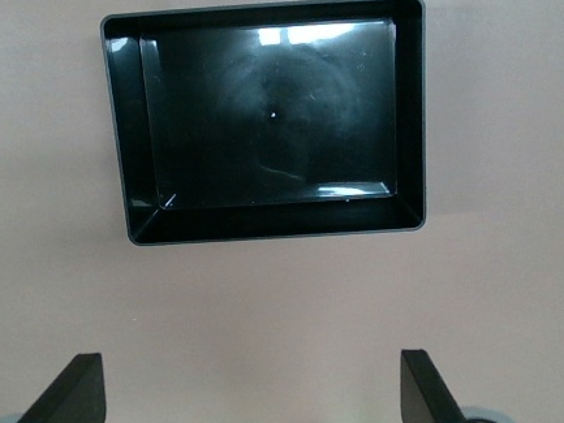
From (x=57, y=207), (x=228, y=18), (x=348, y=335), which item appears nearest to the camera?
(x=228, y=18)

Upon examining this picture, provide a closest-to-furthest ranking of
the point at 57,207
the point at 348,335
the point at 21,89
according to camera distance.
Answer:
the point at 21,89, the point at 57,207, the point at 348,335

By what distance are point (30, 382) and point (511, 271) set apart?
674 mm

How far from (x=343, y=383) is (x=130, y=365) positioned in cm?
29.4

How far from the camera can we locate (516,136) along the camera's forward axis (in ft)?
2.002

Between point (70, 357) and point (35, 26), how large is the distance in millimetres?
437

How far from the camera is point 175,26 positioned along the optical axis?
0.565 metres

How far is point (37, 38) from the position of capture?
0.587 m

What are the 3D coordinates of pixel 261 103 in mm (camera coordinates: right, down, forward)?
(-25, -132, 606)

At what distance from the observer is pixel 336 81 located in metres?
0.597

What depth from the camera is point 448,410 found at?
11.8 centimetres

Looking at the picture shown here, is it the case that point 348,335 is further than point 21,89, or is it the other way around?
point 348,335

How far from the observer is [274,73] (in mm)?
596

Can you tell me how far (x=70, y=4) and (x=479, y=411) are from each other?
2.443 feet

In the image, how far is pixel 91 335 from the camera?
69.8 cm

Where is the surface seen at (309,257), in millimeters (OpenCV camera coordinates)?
(36, 58, 661)

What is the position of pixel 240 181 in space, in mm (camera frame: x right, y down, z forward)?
(-52, -38, 635)

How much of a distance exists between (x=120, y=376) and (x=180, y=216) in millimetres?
259

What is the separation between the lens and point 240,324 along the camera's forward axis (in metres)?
0.690

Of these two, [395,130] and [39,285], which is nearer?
[395,130]

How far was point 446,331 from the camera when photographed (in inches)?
27.04

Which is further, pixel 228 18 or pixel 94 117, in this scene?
pixel 94 117

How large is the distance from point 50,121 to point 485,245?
57.1 cm
